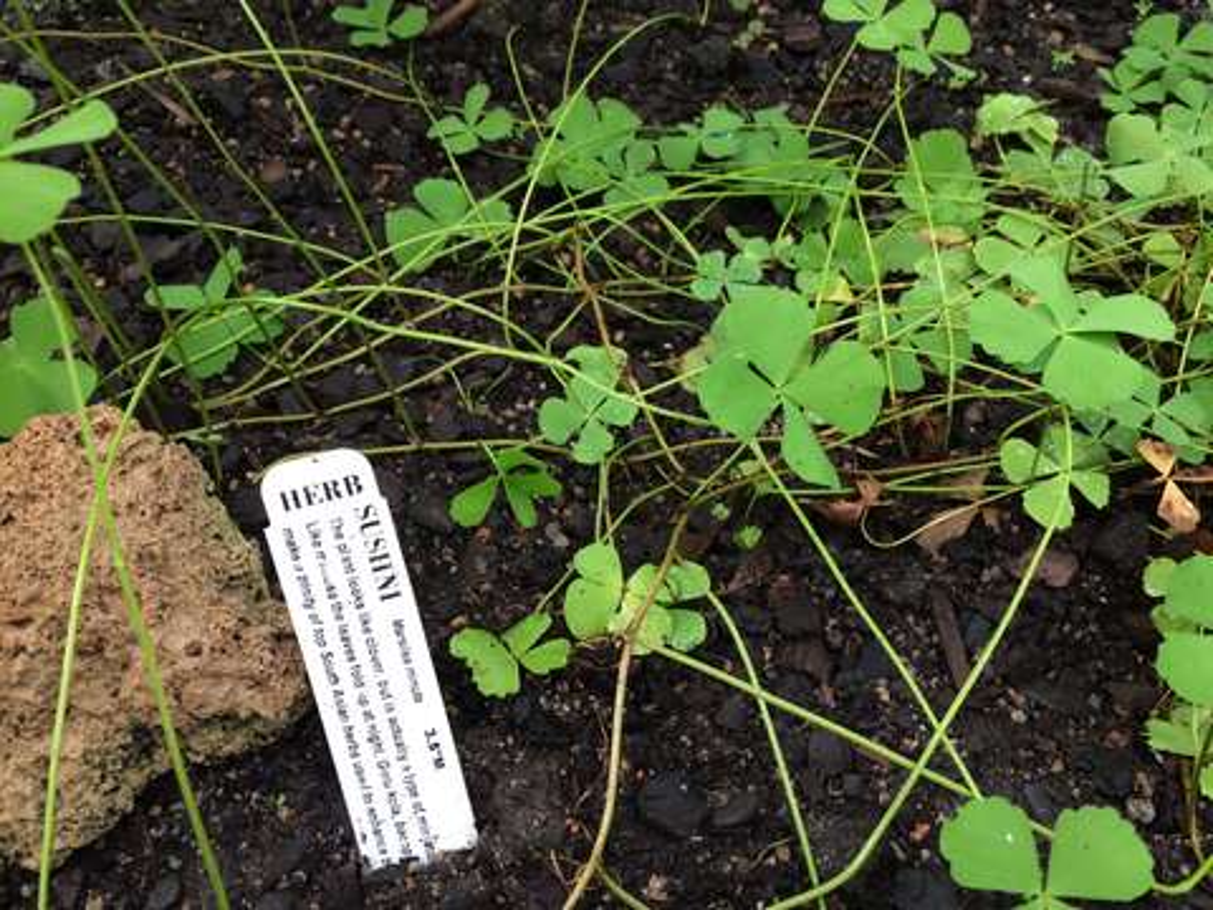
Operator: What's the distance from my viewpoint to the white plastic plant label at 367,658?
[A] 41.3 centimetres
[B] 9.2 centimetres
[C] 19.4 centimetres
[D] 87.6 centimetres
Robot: A
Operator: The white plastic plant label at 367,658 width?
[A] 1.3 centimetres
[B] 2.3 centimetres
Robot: B
